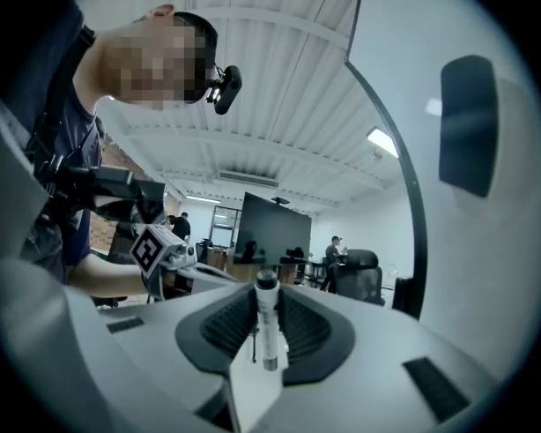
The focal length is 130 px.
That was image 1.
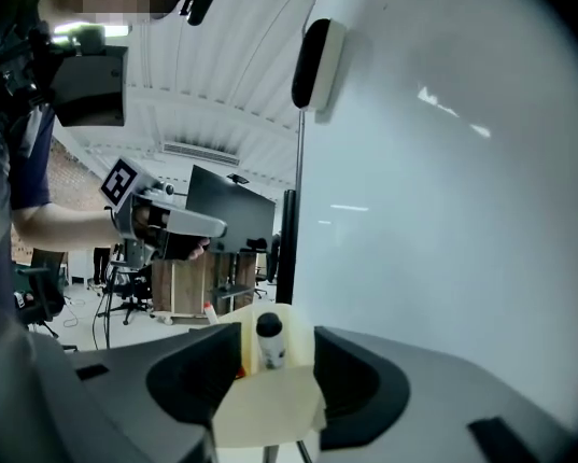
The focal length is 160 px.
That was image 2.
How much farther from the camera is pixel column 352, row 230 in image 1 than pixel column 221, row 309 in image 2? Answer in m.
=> 1.84
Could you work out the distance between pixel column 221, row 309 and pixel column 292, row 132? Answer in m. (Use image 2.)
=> 2.83
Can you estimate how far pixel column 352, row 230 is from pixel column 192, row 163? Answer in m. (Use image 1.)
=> 4.85
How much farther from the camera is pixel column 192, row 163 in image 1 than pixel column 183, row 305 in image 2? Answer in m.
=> 1.28
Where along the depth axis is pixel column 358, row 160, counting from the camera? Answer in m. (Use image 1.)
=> 2.30
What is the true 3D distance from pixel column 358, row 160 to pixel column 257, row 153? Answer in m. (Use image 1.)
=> 2.06
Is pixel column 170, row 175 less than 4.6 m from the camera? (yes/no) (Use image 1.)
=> Yes
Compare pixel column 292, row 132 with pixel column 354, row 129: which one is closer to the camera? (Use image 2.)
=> pixel column 354, row 129
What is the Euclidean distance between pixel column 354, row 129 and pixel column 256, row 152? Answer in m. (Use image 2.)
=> 3.46
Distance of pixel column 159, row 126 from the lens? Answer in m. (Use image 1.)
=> 1.73
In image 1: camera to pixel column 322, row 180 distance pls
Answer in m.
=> 3.22
